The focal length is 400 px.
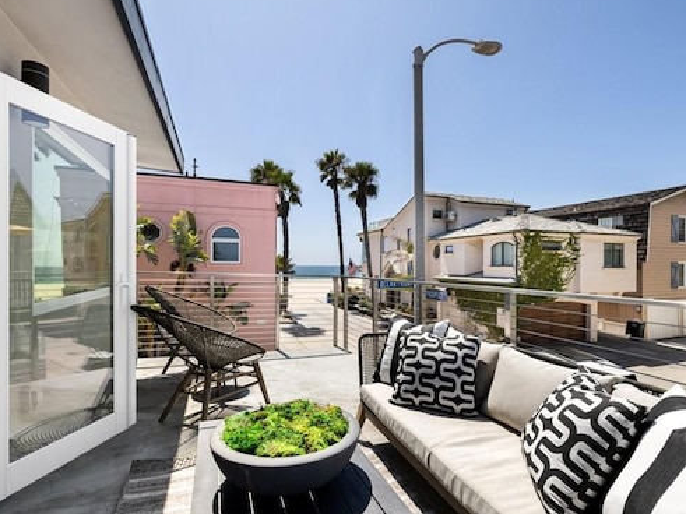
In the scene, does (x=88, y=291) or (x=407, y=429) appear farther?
(x=88, y=291)

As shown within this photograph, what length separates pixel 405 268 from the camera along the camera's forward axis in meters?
20.9

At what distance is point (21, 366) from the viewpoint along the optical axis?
242 cm

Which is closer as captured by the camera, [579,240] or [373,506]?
[373,506]

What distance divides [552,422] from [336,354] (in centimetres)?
404

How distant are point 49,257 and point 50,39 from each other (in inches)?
56.7

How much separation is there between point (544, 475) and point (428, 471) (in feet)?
2.00

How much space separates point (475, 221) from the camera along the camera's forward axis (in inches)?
794

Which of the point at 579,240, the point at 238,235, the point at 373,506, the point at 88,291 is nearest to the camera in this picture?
the point at 373,506

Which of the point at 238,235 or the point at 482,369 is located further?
the point at 238,235

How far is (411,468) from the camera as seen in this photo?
2.40 meters

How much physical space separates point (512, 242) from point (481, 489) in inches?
568

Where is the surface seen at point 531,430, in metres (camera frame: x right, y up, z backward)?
(0.80, -0.73, -1.58)

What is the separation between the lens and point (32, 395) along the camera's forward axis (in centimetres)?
251

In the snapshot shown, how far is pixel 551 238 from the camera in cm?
1386

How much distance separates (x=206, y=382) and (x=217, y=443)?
6.00ft

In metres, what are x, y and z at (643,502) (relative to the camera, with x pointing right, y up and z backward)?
(0.88, -0.71, -1.07)

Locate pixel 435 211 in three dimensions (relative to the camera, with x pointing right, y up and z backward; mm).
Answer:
(4791, 2305, -19959)

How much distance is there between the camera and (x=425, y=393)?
2253 mm

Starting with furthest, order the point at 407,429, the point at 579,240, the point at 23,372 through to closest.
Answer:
the point at 579,240 → the point at 23,372 → the point at 407,429

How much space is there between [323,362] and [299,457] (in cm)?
375

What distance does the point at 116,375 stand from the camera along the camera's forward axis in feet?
10.0

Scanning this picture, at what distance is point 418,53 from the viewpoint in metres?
4.14
